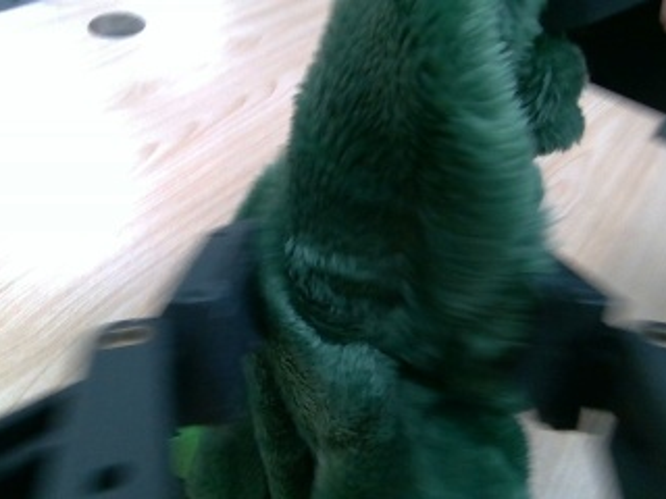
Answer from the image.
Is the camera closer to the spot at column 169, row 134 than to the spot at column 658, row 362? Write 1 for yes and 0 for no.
0
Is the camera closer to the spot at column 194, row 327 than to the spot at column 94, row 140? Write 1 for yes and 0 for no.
1
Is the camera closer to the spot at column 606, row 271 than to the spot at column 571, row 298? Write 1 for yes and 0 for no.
0
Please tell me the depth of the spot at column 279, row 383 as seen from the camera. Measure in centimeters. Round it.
~10 cm
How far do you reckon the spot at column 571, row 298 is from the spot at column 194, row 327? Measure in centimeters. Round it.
~6 cm
